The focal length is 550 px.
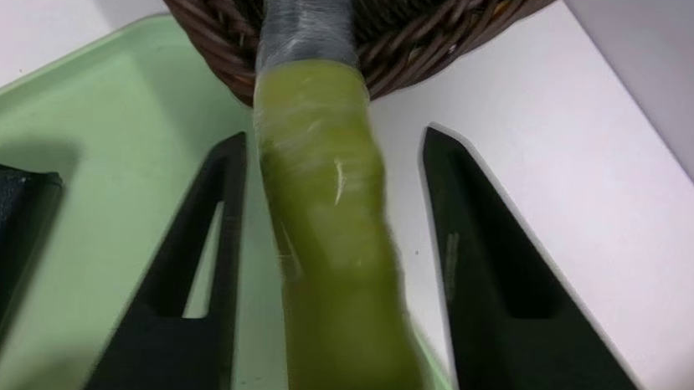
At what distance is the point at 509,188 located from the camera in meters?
0.272

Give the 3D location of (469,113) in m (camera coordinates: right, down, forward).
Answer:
(0.059, -0.040, 0.273)

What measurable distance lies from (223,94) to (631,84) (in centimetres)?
20.7

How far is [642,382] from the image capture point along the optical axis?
0.887 feet

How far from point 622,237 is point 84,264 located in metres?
0.251

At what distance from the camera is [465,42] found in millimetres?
161

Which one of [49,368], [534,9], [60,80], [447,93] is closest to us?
[534,9]

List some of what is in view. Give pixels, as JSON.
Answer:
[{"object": "green handle", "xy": [331, 218]}]

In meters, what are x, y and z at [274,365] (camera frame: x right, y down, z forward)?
(-0.031, 0.070, 0.226)

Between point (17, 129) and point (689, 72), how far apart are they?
0.988 ft

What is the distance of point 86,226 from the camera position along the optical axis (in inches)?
8.53

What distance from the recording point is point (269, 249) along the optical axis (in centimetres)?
23.4

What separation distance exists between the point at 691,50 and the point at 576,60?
0.050 m

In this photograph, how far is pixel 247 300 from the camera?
0.748 feet

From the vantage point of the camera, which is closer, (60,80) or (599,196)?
(60,80)

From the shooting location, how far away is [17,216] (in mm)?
178

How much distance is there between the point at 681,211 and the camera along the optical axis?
292 millimetres

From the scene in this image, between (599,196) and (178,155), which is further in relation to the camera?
(599,196)
